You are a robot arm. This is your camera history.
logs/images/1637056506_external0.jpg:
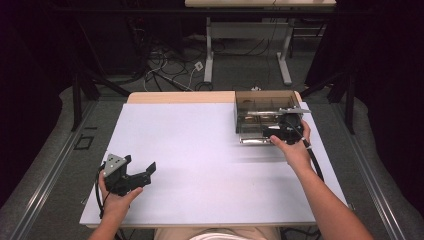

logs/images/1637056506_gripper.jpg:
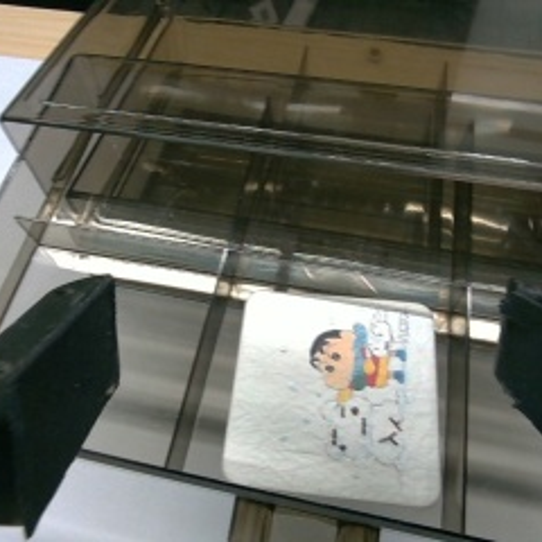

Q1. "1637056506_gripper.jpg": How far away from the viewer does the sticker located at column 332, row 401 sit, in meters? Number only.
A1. 0.136

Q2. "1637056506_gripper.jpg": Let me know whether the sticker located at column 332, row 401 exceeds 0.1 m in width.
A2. No

